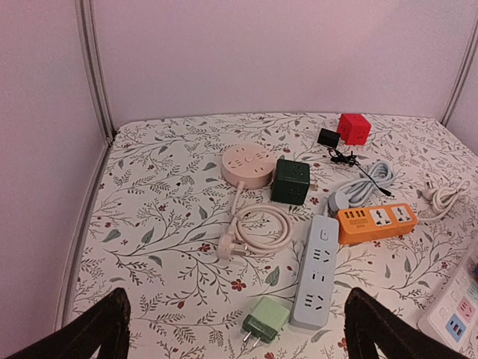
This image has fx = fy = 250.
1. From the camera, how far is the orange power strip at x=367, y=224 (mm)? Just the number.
361
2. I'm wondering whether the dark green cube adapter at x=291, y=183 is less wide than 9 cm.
Yep
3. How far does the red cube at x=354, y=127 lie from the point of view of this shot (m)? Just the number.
0.545
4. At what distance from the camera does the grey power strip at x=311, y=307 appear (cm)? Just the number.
26.9
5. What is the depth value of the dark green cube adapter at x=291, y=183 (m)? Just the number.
0.397
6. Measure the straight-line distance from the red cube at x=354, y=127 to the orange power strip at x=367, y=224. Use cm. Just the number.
27.2
